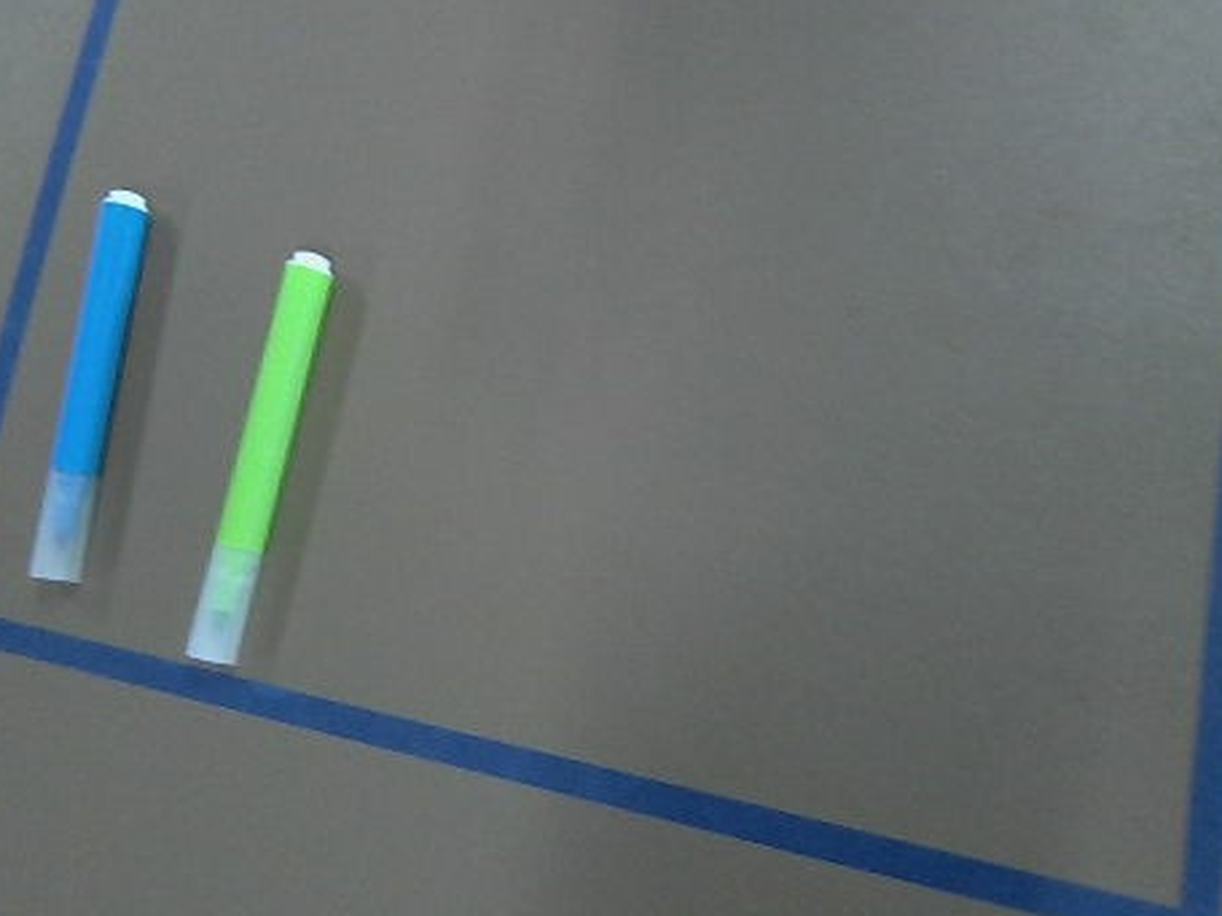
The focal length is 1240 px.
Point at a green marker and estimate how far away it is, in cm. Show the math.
Location: (299, 312)
Opposite edges: (209, 662), (315, 254)
Size in the image = √((315 − 209)² + (662 − 254)²) = 422 px
Real size ≈ 13.3 cm
Distance from the camera = focal length × real size / size in the image = 1240 × 13.3 / 422 = 39.1 cm
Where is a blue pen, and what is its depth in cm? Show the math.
Location: (119, 237)
Opposite edges: (53, 579), (130, 191)
Size in the image = √((130 − 53)² + (579 − 191)²) = 396 px
Real size ≈ 13.3 cm
Distance from the camera = focal length × real size / size in the image = 1240 × 13.3 / 396 = 41.6 cm
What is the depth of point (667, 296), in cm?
39.0
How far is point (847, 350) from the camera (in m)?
0.373
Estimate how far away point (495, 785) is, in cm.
36.5
